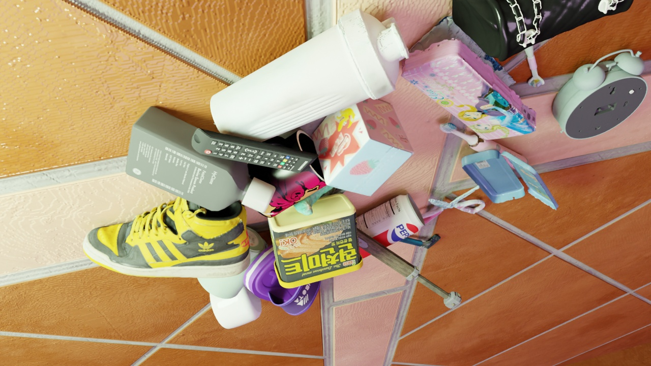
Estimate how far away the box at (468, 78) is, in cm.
61.7
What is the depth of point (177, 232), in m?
0.616
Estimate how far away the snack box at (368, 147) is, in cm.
61.0
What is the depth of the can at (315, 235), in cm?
69.7
